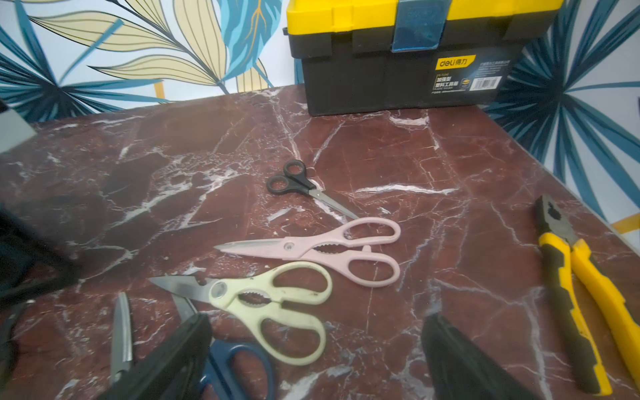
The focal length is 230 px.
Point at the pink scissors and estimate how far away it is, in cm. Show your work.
Location: (294, 247)
Opposite edges: (216, 248), (371, 252)
Apparent span = sqrt((371 - 216)**2 + (252 - 248)**2) = 155 px
Actual span ~ 17.7 cm
Depth = focal length * actual span / apparent span = 230 * 17.7 / 155 = 26.3 cm
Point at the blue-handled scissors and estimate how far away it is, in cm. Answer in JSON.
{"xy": [218, 377], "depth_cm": 18.3}
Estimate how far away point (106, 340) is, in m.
0.216
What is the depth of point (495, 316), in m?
0.201
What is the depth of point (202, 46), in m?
0.479
